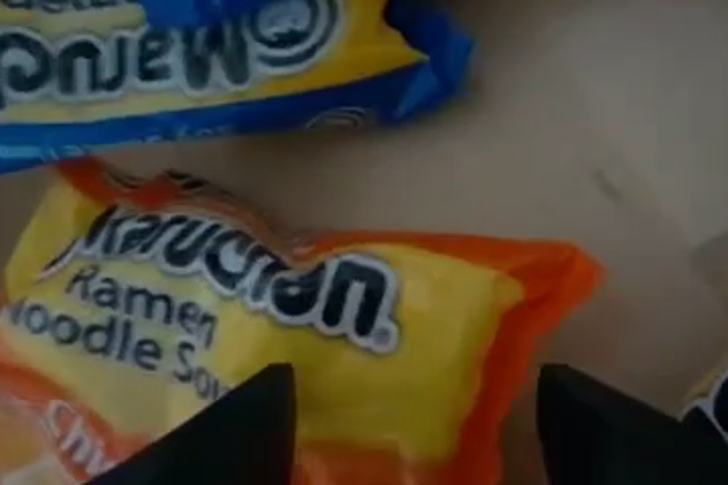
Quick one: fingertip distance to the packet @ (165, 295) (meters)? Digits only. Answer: 0.049
